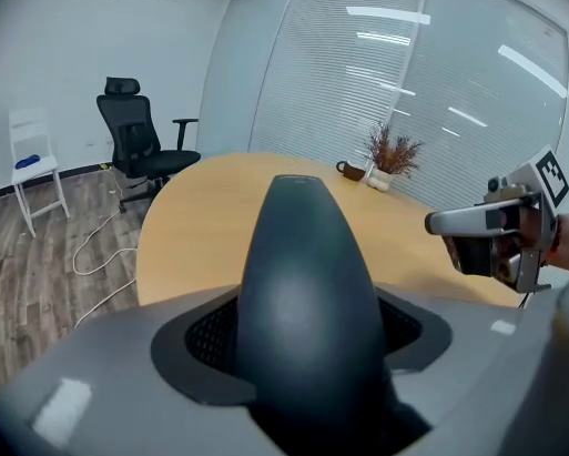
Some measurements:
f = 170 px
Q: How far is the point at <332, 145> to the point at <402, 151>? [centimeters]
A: 58.8 cm
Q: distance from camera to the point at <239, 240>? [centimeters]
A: 22.7 cm
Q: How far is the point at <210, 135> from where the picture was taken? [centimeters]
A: 179.6 cm
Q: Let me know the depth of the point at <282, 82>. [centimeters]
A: 103.2 cm
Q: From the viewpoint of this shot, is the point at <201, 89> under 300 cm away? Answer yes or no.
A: yes
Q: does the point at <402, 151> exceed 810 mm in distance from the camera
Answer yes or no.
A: no
